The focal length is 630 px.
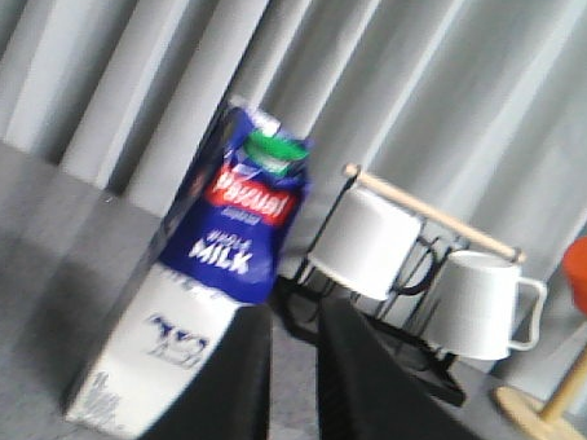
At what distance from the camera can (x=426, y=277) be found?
0.675 metres

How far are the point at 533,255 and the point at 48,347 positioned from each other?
0.659 m

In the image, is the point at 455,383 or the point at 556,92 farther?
the point at 556,92

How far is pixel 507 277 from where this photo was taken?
0.668 metres

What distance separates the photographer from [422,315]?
2.705 ft

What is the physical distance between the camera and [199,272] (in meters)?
0.349

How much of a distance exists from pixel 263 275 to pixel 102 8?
0.519m

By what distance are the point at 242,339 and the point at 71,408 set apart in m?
0.303

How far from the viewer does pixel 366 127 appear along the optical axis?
31.90 inches

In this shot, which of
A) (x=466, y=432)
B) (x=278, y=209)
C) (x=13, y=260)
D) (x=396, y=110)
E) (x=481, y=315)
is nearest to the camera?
(x=466, y=432)

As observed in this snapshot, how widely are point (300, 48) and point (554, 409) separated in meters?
0.549

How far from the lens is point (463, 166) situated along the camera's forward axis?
2.689 ft

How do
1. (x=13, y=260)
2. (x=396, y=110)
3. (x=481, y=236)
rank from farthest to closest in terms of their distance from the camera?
(x=396, y=110) > (x=481, y=236) > (x=13, y=260)

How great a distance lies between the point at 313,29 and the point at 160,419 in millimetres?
760

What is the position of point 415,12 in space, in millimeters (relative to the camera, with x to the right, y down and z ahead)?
(151, -257, 771)

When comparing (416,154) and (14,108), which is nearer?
(14,108)

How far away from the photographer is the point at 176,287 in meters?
0.350

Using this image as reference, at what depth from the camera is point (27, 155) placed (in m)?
0.751

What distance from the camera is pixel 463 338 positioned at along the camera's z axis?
681 mm

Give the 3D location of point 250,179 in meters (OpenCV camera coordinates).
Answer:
(-0.024, -0.023, 0.350)

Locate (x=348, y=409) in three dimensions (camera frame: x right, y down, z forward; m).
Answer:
(0.007, 0.024, 0.082)

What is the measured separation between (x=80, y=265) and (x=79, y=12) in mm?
336

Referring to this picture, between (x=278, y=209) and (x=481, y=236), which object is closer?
(x=278, y=209)
